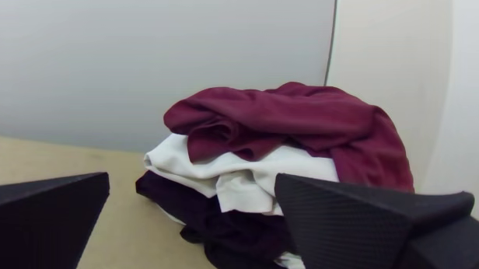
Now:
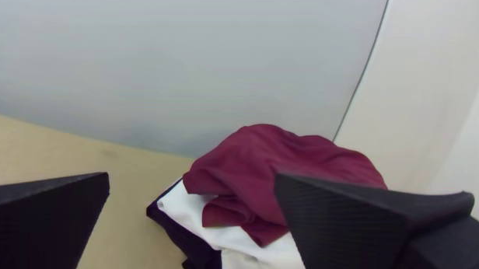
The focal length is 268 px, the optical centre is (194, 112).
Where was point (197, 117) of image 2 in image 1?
hidden
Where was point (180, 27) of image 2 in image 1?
[151, 33]
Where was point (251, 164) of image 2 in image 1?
[228, 94]
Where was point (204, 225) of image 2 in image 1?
[192, 160]
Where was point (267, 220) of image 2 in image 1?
[257, 130]
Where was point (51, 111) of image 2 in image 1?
[39, 129]
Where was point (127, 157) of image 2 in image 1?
[116, 157]
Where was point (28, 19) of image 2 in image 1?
[14, 41]
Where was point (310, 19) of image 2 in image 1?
[269, 11]
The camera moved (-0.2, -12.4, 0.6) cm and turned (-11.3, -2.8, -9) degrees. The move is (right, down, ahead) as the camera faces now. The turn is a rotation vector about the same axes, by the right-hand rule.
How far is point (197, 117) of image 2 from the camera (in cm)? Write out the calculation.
Match in image 1: hidden, so can't triangulate
Depth by eye ≈ 61.9 cm
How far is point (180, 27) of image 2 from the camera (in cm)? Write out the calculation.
Match in image 1: (151, 33)
Lens distortion: small
With the camera's turn undone = (151, 33) rotated by (11.3, 2.8, 9) degrees = (179, -33)
Shift in y = -33 - 27 = -60 px
Pixels from centre = -33 - 112 = -145 px
Depth = (focal length * move down - pixels from centre * move ahead) / shift = (268 * (-12.4) - (-145) * 0.6) / (-60) = (-3323.2 - (-87)) / (-60) = -3236.2 / (-60) = 53.9 cm
